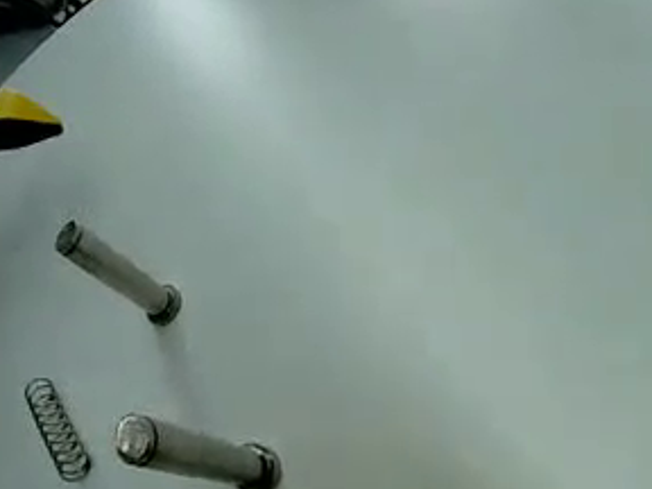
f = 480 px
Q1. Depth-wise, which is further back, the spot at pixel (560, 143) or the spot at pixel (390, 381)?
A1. the spot at pixel (560, 143)

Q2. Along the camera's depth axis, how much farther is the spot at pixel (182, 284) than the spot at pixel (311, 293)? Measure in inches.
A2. 1.1 inches

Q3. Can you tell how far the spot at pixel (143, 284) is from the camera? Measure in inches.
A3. 6.5 inches

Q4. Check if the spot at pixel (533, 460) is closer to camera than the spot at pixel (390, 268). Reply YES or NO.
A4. YES

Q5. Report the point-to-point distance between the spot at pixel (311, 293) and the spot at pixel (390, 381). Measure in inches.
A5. 1.8 inches

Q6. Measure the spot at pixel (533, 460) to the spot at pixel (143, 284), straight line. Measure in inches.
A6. 5.6 inches

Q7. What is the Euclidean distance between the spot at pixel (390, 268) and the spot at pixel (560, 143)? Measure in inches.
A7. 3.2 inches

